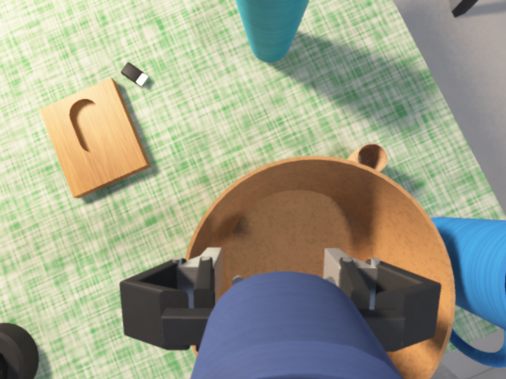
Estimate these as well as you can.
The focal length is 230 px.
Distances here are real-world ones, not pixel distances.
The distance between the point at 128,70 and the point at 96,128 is 8.4 cm.
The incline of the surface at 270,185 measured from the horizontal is 77 degrees.
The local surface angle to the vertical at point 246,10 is 8 degrees.
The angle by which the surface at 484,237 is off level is 90 degrees.
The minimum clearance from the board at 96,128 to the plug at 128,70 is 1.2 cm.
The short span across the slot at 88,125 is 3.8 cm.
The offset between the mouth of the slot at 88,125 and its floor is 0.6 cm.
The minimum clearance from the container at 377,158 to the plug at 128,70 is 27.1 cm.
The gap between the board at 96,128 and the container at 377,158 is 24.3 cm.
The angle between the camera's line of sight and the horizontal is 85 degrees.
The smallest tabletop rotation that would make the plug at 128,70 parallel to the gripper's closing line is 35 degrees.
